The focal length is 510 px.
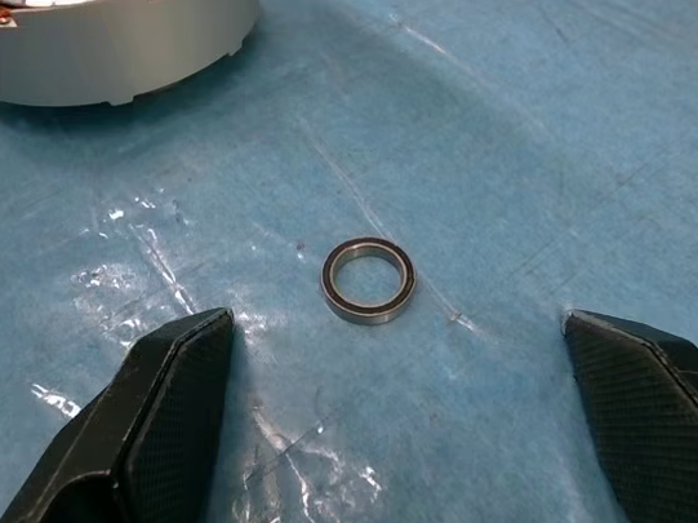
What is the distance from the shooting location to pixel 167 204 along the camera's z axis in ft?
0.399

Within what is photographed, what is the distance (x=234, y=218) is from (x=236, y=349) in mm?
33

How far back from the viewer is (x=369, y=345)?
100 millimetres

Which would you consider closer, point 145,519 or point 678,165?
point 145,519

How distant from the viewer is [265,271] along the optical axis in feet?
0.360

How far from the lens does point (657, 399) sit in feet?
0.235

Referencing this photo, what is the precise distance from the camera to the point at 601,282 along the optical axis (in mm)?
108

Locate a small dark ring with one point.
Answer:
[370,280]

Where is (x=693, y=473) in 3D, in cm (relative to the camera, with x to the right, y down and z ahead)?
(4.4, 2.7, 6.4)

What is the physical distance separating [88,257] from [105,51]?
53mm

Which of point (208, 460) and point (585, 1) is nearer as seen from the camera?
point (208, 460)

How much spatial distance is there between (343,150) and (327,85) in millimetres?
29

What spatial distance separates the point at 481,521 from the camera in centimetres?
8.2

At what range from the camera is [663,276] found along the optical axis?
0.108 m

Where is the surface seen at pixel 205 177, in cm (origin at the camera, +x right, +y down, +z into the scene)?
(-3.6, -2.1, 12.7)

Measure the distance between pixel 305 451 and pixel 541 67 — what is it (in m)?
0.131

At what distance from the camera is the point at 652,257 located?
0.365 ft

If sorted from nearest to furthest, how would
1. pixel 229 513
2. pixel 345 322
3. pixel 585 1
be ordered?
1. pixel 229 513
2. pixel 345 322
3. pixel 585 1
